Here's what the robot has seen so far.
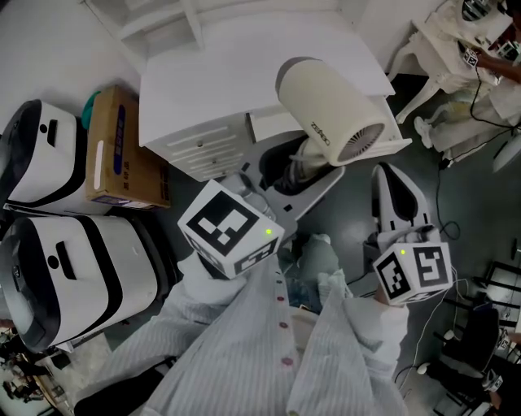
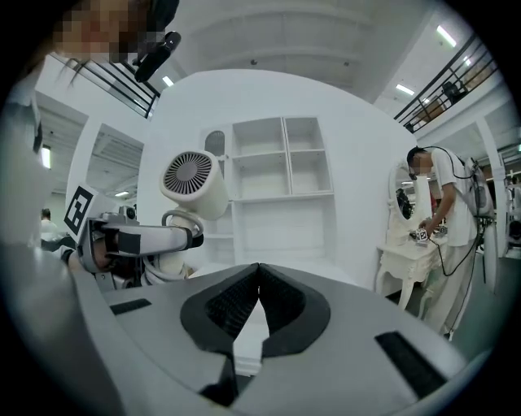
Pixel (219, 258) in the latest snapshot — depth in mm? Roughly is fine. 1034
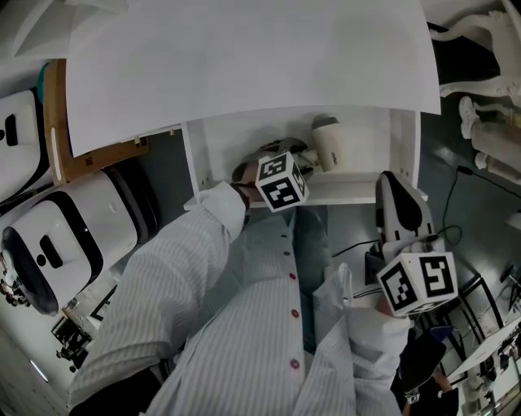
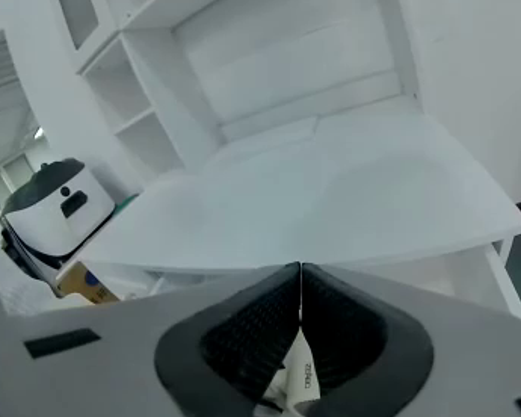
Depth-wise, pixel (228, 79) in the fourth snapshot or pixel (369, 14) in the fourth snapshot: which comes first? pixel (369, 14) in the fourth snapshot
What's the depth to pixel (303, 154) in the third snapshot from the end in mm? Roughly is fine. 841
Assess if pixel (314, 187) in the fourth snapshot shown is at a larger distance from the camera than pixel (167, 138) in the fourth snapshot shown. nope
